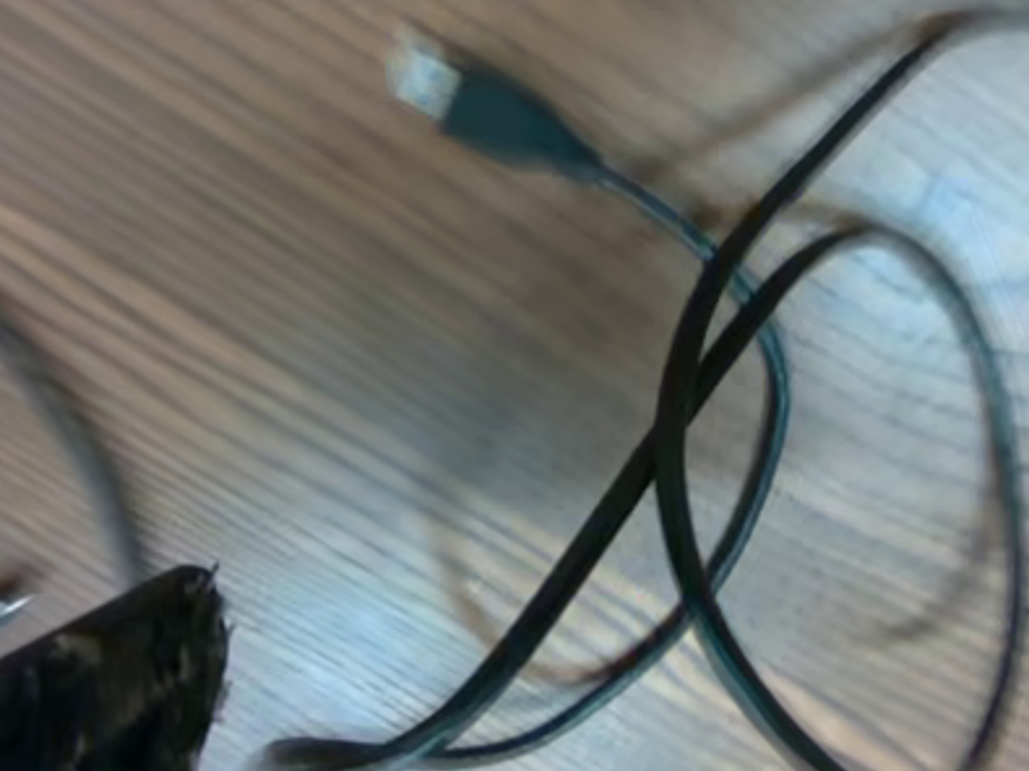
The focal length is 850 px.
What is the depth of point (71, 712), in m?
0.071
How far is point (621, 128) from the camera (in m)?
0.194
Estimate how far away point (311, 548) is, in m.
0.217
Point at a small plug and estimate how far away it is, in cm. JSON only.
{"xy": [493, 115], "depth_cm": 19.1}
